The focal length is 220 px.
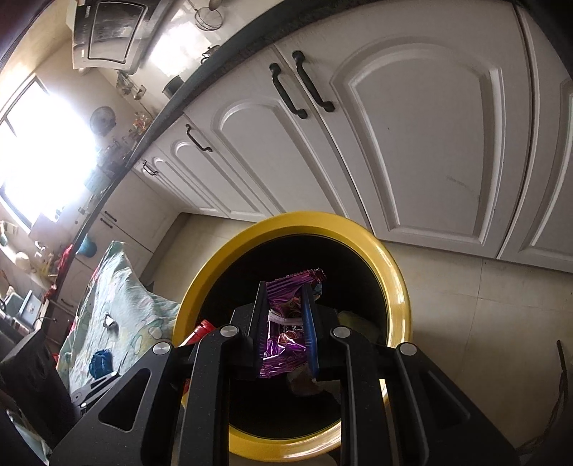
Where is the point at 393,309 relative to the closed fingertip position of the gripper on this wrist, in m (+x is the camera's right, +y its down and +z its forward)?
(0.083, 0.021, 0.019)

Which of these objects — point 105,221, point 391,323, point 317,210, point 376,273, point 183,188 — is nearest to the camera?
point 391,323

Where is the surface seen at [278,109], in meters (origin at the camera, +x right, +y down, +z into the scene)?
(-0.013, -0.262, 0.404)

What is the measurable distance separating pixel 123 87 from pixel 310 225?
2.38 meters

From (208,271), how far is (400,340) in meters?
0.25

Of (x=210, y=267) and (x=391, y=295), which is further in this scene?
(x=210, y=267)

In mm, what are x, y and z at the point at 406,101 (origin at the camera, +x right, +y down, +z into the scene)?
(189, -208, 256)

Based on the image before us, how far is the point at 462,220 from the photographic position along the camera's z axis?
38.1cm

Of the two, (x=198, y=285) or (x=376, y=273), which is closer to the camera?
(x=376, y=273)

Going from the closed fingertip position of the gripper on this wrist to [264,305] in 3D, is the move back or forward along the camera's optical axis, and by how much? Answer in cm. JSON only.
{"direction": "back", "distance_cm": 2.5}

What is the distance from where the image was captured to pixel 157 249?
1.64 meters

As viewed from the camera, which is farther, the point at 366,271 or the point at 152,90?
the point at 152,90

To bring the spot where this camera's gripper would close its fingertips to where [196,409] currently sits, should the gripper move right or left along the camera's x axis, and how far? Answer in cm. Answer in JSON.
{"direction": "left", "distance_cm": 2.4}

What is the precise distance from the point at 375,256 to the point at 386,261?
14 millimetres

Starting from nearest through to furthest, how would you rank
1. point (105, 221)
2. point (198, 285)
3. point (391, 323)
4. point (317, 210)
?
point (391, 323) → point (198, 285) → point (317, 210) → point (105, 221)

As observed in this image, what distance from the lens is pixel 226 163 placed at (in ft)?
2.30

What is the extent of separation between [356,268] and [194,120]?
611 millimetres

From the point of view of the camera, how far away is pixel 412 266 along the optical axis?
611 mm

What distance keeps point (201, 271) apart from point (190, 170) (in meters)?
0.76

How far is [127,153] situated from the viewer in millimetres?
1629

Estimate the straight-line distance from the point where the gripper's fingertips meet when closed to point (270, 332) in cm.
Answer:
2.5

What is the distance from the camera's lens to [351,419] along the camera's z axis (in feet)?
0.14

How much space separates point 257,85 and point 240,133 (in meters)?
0.18

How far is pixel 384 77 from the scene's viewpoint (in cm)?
24.1

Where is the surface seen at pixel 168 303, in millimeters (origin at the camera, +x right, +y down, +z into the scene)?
(-195, 114, 320)

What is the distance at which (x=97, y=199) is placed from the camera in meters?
1.46

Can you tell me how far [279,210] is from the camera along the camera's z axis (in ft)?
2.69
